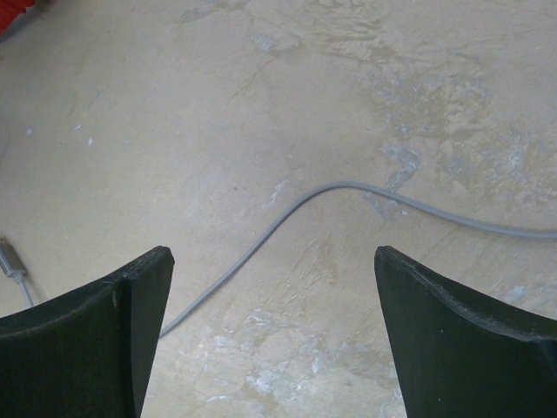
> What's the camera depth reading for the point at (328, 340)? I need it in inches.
11.2 inches
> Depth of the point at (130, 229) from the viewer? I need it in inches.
13.0 inches
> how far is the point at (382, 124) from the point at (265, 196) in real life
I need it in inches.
4.3 inches
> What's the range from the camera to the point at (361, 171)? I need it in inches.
11.8 inches
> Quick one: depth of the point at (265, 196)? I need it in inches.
12.3 inches
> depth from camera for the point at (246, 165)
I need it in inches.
12.6 inches
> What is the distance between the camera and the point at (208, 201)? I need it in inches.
12.6 inches
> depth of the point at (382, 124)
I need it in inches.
11.9 inches
